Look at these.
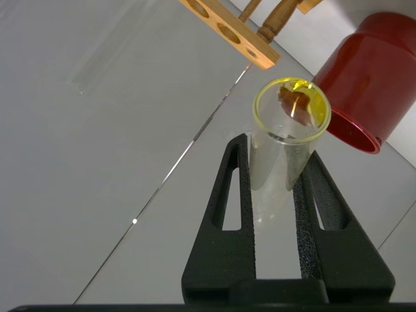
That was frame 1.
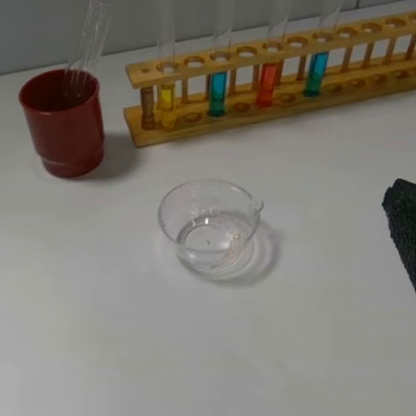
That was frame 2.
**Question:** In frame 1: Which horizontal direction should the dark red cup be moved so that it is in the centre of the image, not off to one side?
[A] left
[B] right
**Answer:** A

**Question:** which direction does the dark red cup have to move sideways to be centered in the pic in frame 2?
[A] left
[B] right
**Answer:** B

